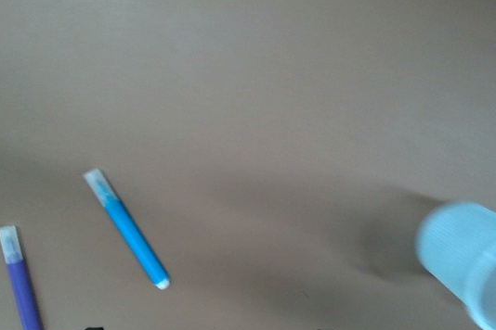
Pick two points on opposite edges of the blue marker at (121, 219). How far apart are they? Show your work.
Real size ≈ 13.6 cm
Endpoints: (90, 171), (166, 287)
Apparent size = √((166 − 90)² + (287 − 171)²) = 139 px
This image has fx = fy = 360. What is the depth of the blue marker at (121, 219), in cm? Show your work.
Depth = focal length × real size / apparent size = 360 × 13.6 / 139 = 35.2 cm
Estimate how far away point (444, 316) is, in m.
0.37
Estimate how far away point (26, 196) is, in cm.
34.9
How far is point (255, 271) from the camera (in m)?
0.36
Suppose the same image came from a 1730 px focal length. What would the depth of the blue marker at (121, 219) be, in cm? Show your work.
Depth = focal length × real size / apparent size = 1730 × 13.6 / 139 = 169.3 cm
